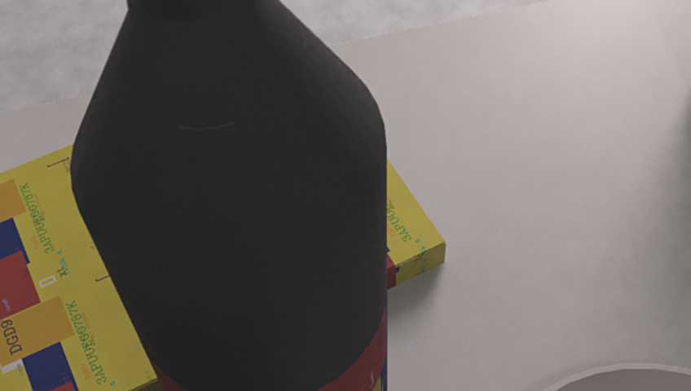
From the viewpoint of this photo, the surface at 600,277 is fifty centimetres away.
As far as I can tell, the surface at 94,185 is twenty-four centimetres from the camera.
The depth of the surface at 438,94 is fifty-eight centimetres.
In the depth comparison of the surface at 338,121 and the surface at 591,124, the closer one is the surface at 338,121.
From the viewpoint of this photo, the surface at 33,242 is fifty centimetres away.
The surface at 438,94 and the surface at 33,242 are twenty-five centimetres apart.
The surface at 12,171 sits fifty-three centimetres from the camera.
